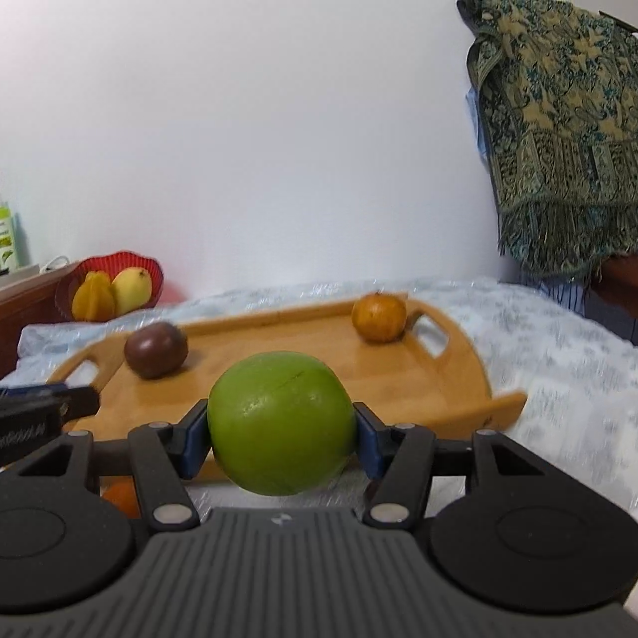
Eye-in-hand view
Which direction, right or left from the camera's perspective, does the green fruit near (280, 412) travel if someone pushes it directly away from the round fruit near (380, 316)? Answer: Left
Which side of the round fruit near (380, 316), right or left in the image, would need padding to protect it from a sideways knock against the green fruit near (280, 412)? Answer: Left
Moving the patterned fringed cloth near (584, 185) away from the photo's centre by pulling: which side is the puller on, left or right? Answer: Right
